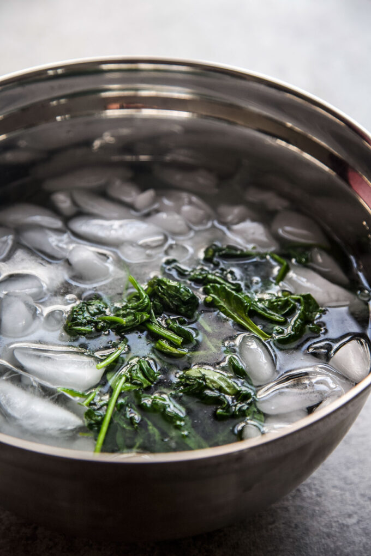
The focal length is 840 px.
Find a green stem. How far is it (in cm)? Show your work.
Position in the image: (108, 415)
Endpoints: (95, 453), (122, 374)
Span in pixels = sqrt((122 - 95)^2 + (453 - 374)^2) = 83 px
True span: about 3.8 cm
Distance = focal length * true span / span in pixels = 840 * 3.8 / 83 = 38.5 cm
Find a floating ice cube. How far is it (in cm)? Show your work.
Position in the image: (117, 230)
Endpoints: (68, 225), (165, 236)
Span in pixels = sqrt((165 - 68)^2 + (236 - 225)^2) = 98 px
True span: about 5.8 cm
Distance = focal length * true span / span in pixels = 840 * 5.8 / 98 = 49.7 cm
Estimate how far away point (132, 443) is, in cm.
38.4
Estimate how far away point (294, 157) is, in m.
0.52
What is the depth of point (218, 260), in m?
0.49
